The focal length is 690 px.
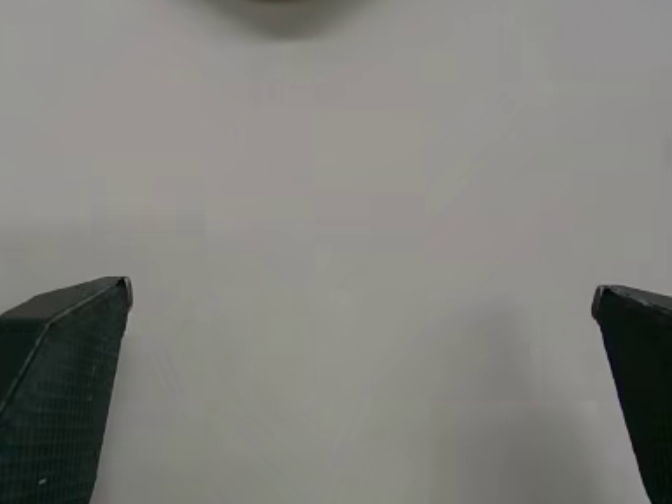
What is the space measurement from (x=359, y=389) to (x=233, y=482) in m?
0.024

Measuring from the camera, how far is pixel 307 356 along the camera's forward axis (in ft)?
0.362

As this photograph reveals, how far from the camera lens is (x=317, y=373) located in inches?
4.29

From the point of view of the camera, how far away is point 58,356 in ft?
0.244

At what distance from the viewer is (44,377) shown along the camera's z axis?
0.070 metres

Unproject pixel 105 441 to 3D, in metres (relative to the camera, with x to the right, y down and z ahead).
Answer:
(-0.032, 0.026, 0.094)

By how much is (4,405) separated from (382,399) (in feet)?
0.194

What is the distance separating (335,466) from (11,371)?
0.167ft

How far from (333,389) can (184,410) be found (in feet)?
0.075

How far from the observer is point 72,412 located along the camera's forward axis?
7.8 centimetres

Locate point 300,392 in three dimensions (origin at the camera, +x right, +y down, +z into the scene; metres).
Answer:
(-0.006, 0.022, 0.106)

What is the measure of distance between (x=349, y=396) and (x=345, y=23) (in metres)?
0.116

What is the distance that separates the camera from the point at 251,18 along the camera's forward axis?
181mm

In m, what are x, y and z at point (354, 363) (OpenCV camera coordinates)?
(0.003, 0.018, 0.111)

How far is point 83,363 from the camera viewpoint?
0.267 ft

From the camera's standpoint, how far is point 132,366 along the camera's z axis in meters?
0.102

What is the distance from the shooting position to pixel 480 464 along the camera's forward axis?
0.100m
